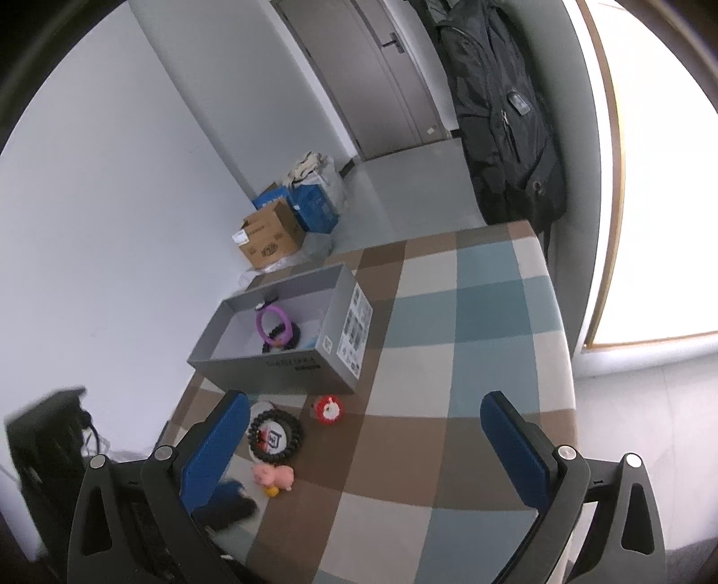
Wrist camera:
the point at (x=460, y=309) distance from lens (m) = 0.230
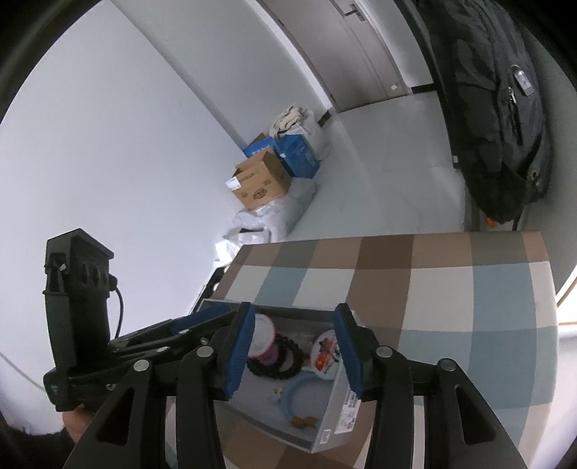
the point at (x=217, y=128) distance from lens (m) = 1.087
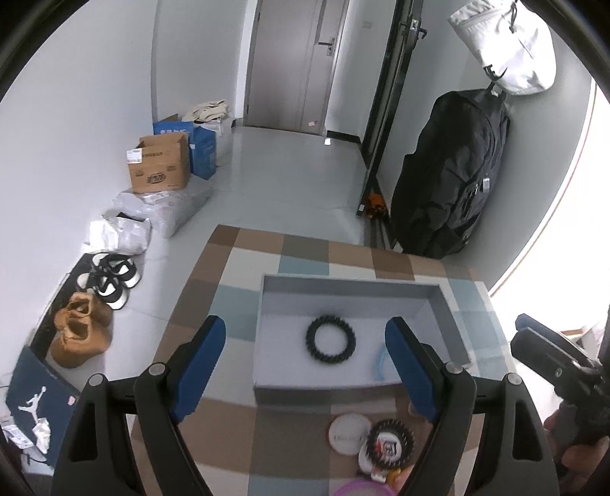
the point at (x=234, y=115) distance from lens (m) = 2.092
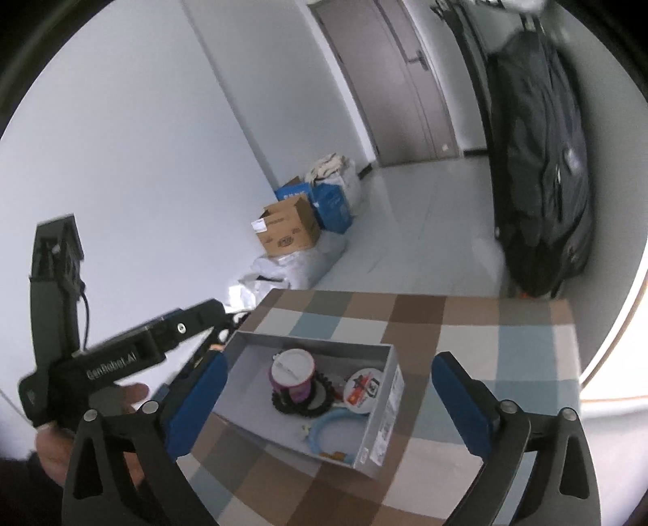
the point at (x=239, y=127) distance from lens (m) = 1.078
